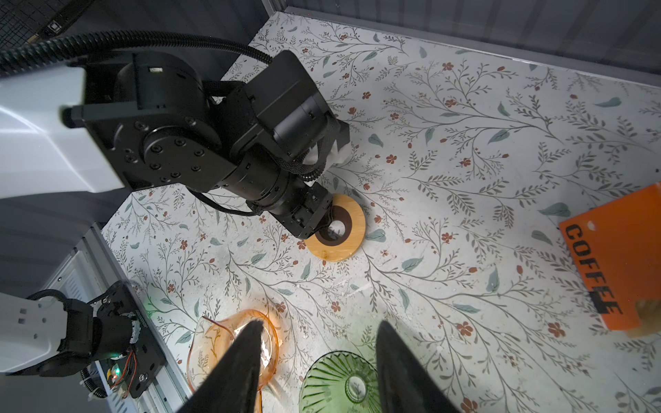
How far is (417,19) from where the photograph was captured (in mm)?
478

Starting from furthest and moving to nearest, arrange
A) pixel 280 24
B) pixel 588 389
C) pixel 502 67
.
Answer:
pixel 280 24 → pixel 502 67 → pixel 588 389

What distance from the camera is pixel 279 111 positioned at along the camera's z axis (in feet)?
0.595

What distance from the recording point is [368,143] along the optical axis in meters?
0.414

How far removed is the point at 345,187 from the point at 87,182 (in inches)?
12.50

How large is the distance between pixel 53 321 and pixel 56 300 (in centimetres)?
2.7

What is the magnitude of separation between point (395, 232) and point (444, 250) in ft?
0.220

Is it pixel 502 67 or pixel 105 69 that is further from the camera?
pixel 502 67

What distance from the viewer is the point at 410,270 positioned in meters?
0.324

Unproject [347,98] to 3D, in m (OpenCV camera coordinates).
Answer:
(0.058, -0.192, 0.461)

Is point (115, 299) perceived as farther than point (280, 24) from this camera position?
No

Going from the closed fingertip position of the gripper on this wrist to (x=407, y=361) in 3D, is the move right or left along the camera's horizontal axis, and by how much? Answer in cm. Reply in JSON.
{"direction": "right", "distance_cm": 2.8}

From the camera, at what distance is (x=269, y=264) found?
1.292ft

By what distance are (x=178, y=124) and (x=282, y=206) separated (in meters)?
0.137

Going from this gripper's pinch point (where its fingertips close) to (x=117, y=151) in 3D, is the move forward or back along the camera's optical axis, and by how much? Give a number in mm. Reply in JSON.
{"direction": "forward", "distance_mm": 43}

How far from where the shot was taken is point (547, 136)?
326 millimetres

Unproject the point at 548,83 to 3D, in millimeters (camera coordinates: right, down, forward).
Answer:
(346, -166, 349)

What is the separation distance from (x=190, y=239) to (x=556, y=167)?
23.92 inches

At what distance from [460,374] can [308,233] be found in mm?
235

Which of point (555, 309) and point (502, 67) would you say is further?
point (502, 67)

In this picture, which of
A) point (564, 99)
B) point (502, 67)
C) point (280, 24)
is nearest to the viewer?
point (564, 99)

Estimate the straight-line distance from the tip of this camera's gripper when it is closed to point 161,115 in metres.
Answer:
0.138

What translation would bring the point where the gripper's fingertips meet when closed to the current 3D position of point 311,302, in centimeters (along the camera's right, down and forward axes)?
(-1.1, 9.3, 25.7)

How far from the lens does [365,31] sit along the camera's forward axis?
50.8 centimetres

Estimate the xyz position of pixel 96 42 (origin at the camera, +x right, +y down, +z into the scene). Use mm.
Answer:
(-133, -89, 139)

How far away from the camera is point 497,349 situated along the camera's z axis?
267mm

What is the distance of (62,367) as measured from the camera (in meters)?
0.318
